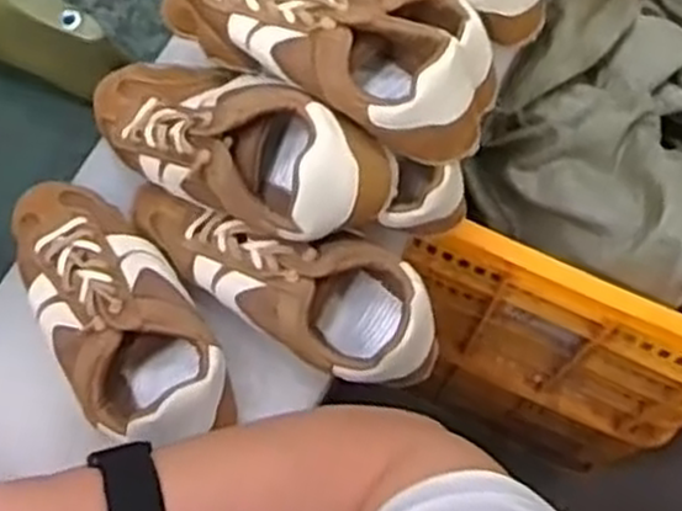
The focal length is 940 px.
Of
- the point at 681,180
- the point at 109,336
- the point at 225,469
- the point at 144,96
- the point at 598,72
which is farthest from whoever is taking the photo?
the point at 598,72

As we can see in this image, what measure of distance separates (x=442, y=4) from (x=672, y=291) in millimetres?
318

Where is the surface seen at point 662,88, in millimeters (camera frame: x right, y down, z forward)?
(308, -161, 928)

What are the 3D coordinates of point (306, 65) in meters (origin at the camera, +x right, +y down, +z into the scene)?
(-0.022, -0.121, 0.602)

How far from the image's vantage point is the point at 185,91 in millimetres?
672

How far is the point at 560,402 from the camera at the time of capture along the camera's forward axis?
1.13 metres

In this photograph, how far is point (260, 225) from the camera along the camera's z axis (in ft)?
2.04

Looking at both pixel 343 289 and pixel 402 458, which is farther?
pixel 343 289

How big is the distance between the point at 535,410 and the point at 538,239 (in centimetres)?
44.2

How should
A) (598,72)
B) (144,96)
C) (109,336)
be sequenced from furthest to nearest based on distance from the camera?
(598,72)
(144,96)
(109,336)

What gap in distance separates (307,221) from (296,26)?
0.422 feet

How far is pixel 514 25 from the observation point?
73.1 centimetres

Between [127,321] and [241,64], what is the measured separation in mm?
192

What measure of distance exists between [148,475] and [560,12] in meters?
0.62

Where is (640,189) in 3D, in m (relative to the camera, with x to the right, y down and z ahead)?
(0.256, -0.057, 0.825)

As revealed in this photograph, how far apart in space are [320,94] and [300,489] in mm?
286

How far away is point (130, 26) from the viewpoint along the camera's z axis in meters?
0.82

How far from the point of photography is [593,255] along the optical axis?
2.748ft

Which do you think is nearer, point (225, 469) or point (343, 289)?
point (225, 469)

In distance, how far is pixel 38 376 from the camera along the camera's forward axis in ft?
2.12

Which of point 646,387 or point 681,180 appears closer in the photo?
point 681,180

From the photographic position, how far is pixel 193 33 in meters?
0.66

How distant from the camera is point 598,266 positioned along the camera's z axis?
837 millimetres
